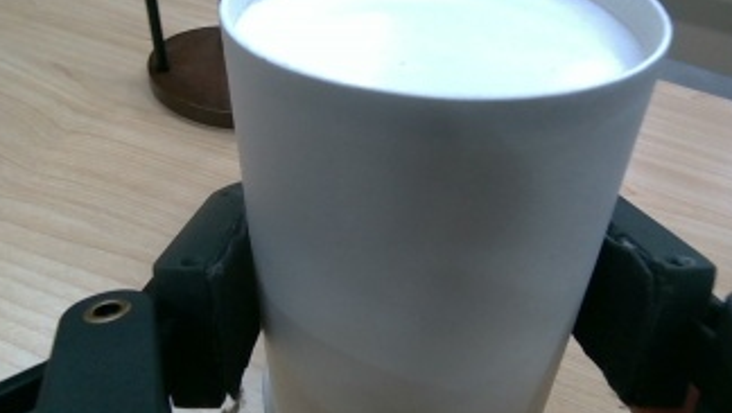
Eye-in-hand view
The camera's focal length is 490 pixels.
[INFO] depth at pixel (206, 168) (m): 0.249
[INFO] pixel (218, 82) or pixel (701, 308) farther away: pixel (218, 82)
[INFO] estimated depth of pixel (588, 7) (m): 0.064
